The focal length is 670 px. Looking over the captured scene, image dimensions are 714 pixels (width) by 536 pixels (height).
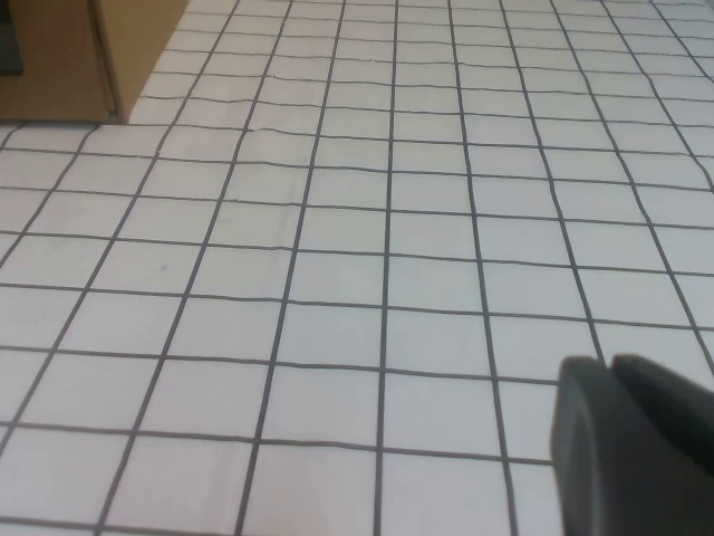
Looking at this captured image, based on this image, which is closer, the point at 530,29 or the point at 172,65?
the point at 172,65

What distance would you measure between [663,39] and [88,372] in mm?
533

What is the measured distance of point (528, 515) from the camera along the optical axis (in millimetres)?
243

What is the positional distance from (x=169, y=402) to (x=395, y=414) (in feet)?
0.304

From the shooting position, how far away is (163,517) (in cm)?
24.0

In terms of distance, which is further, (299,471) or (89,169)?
(89,169)

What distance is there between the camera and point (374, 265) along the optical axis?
0.344 metres

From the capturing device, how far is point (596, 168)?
0.419 meters

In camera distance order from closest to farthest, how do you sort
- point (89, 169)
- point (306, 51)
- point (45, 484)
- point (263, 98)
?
1. point (45, 484)
2. point (89, 169)
3. point (263, 98)
4. point (306, 51)

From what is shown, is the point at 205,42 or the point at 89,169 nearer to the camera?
the point at 89,169

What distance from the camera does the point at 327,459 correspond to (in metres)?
0.258

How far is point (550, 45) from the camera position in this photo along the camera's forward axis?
559 mm

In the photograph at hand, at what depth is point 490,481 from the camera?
0.252 metres

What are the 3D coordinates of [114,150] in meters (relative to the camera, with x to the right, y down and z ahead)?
(-0.146, -0.078, 0.422)

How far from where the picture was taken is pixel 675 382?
101mm

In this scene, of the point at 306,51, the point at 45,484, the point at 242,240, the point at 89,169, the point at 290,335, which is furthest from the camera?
the point at 306,51

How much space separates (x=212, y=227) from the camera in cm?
36.6

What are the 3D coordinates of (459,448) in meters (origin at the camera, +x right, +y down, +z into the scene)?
(0.043, 0.067, 0.263)

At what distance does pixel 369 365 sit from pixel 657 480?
223 mm

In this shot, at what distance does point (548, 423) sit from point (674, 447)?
0.199 meters

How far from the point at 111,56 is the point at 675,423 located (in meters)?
0.407

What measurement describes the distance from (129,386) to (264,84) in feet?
0.933

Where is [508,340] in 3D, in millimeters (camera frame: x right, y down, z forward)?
(73, 29, 307)
